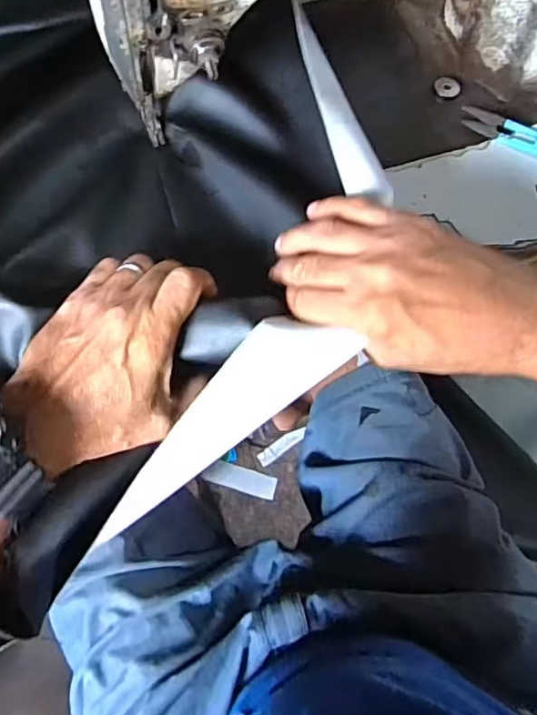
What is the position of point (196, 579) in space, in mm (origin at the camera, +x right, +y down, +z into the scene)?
(-71, 193, 566)

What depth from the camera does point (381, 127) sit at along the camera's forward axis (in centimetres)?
45.8

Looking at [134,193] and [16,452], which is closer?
[16,452]

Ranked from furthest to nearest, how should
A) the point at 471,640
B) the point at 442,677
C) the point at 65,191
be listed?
the point at 471,640 → the point at 442,677 → the point at 65,191

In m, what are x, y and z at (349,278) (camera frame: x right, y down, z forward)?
(0.044, -0.049, 0.318)

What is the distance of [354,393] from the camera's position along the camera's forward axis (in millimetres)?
588

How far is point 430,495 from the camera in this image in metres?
0.55

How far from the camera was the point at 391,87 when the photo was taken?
17.99 inches

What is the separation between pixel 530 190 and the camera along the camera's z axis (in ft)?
1.44

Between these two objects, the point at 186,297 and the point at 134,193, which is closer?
the point at 186,297

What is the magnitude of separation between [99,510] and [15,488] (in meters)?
0.07

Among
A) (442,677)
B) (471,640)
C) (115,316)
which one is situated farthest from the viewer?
(471,640)

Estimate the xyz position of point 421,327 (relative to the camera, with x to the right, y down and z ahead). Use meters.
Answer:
(0.081, -0.021, 0.310)

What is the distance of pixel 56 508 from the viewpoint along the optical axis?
0.35m

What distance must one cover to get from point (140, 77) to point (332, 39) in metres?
0.22

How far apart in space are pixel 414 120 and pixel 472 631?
0.42 meters

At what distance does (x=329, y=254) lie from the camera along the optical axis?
0.33m

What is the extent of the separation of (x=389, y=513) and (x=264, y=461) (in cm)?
58.1

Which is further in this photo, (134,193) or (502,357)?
(134,193)

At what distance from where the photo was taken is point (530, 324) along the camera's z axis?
309 mm

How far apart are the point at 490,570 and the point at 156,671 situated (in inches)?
11.35

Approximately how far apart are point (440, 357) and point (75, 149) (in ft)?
1.01

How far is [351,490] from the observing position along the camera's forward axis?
598 millimetres
